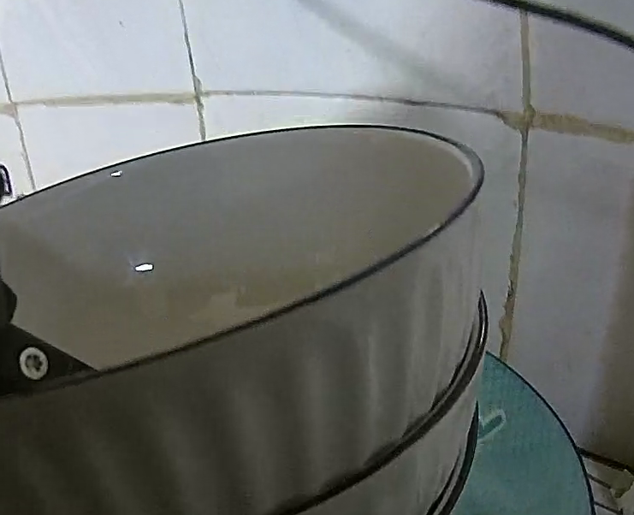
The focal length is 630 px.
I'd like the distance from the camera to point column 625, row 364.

23.3 centimetres.

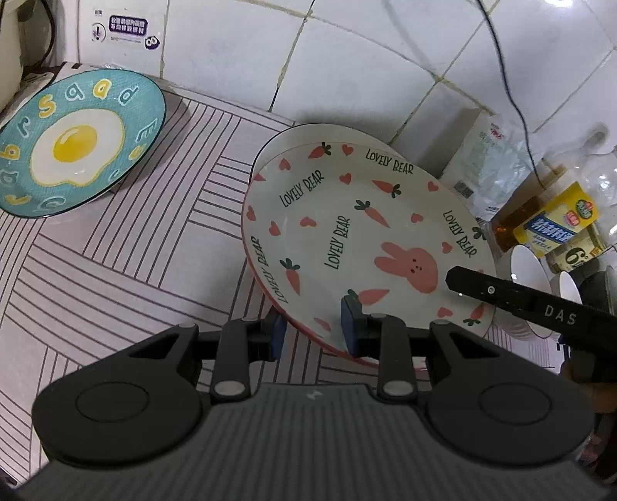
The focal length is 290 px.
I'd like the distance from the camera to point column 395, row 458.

4.0 centimetres.

